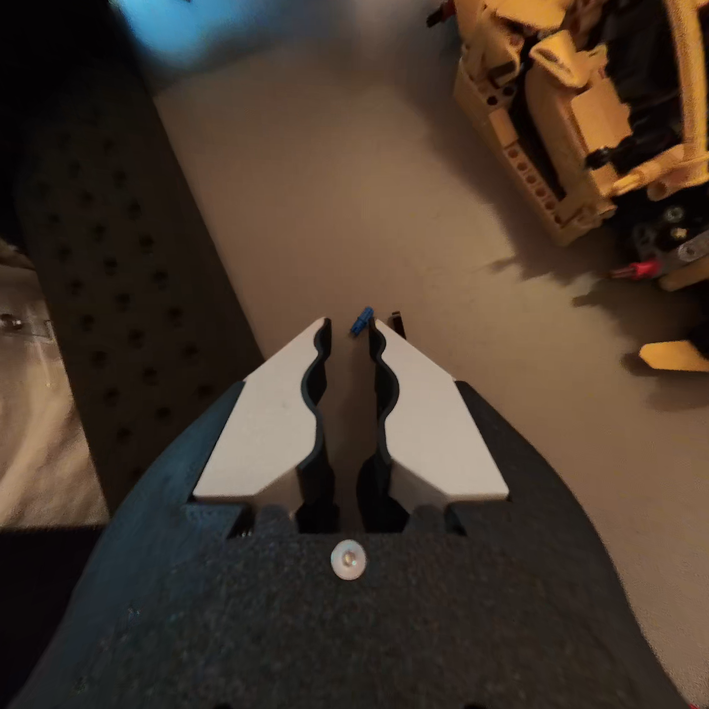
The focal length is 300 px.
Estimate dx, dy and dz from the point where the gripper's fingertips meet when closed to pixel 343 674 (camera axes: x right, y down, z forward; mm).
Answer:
(-1, 57, -114)

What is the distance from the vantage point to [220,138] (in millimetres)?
179

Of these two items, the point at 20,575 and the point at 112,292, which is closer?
the point at 20,575

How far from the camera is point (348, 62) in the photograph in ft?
0.566

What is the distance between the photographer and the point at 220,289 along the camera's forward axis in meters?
0.157

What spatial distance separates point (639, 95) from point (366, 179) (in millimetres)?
113

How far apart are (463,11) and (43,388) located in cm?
27.3

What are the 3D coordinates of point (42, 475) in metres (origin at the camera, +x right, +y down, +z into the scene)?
(-0.156, 0.060, 0.149)

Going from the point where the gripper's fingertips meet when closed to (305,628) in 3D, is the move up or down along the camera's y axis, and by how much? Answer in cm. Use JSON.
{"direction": "down", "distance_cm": 5.4}

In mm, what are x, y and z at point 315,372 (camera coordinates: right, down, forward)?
(-13, 6, 101)

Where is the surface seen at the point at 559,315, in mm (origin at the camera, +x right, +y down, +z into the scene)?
(99, -19, 143)

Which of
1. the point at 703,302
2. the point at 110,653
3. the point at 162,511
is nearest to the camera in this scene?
the point at 110,653

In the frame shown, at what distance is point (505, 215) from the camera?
0.151 meters

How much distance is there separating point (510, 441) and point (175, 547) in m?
0.076

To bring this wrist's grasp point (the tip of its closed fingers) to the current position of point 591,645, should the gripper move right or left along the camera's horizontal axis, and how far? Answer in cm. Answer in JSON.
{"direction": "right", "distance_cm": 3.3}

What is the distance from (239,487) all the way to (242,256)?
0.140 meters

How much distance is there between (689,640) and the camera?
0.122 meters

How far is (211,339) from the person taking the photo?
0.481 ft

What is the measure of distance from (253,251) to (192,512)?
0.143 m

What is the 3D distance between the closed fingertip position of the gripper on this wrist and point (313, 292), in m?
0.030

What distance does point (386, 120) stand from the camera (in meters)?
0.166

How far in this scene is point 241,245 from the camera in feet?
0.558

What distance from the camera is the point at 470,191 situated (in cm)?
15.5

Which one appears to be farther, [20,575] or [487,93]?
[487,93]

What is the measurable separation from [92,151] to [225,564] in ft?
0.745

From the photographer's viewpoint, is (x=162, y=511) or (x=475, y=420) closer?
(x=162, y=511)

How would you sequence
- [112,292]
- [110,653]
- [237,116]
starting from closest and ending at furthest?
1. [110,653]
2. [112,292]
3. [237,116]
